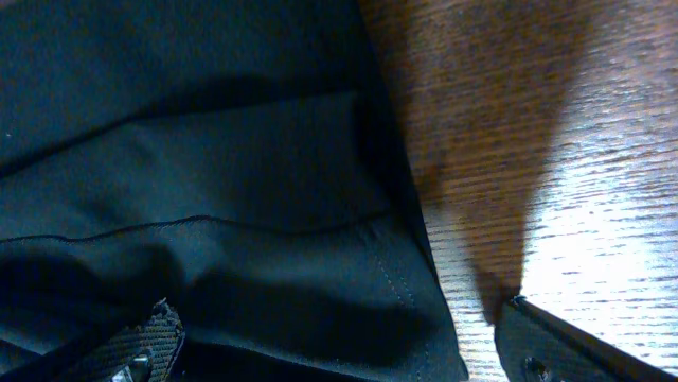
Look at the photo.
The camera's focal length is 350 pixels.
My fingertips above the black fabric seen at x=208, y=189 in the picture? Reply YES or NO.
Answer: NO
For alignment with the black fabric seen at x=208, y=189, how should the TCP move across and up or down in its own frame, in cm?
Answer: left: 3.5 cm; up: 3.2 cm
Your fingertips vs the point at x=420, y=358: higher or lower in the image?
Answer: higher
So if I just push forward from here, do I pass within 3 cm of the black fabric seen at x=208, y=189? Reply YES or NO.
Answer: NO
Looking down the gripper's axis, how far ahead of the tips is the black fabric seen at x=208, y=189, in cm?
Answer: around 1.3 cm
